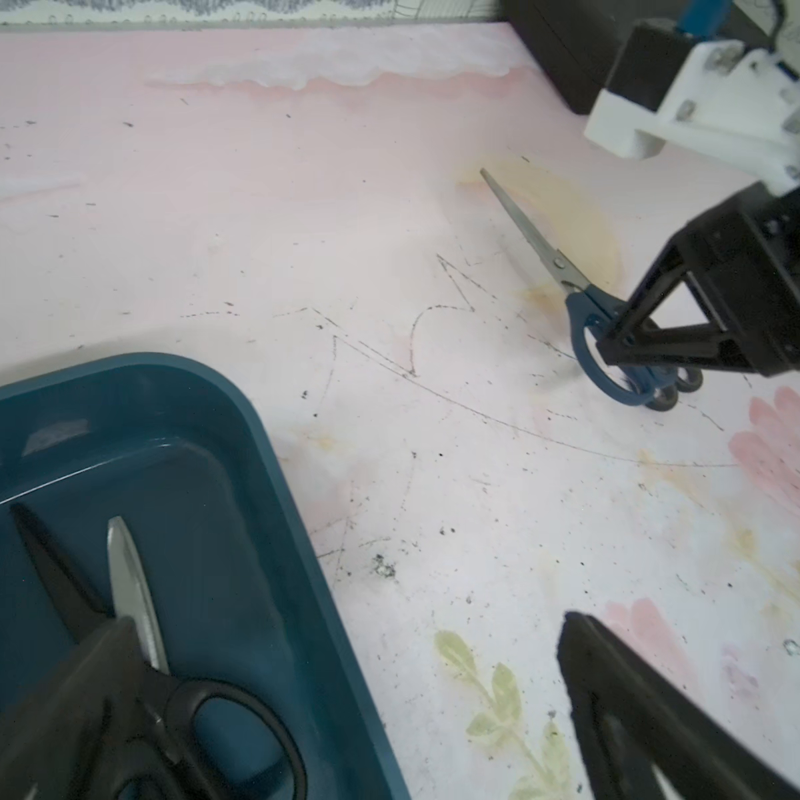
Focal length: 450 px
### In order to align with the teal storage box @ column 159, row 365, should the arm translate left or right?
left

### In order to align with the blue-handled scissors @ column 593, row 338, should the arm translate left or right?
right

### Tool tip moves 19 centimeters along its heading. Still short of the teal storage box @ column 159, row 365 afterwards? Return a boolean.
false

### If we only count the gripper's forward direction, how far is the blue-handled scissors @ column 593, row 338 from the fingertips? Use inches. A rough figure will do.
8 inches

